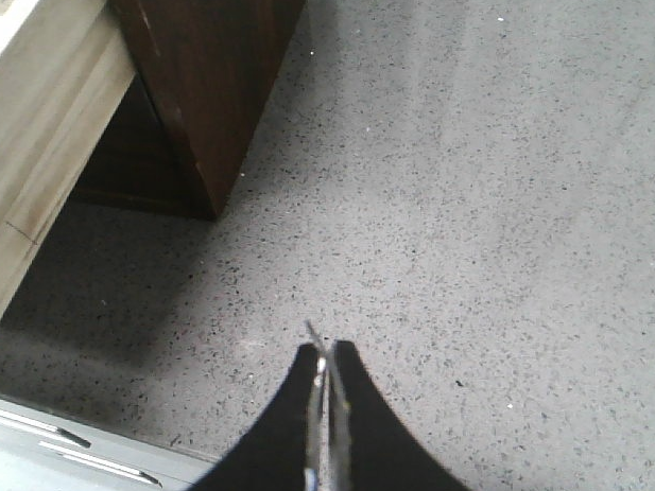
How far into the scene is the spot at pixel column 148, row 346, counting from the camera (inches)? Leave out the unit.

11

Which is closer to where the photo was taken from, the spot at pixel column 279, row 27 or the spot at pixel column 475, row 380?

spot at pixel column 475, row 380

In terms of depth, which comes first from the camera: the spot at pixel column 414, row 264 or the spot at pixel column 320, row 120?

spot at pixel column 414, row 264

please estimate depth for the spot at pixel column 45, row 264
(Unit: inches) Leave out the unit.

13

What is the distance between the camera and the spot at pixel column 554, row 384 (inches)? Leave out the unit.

11

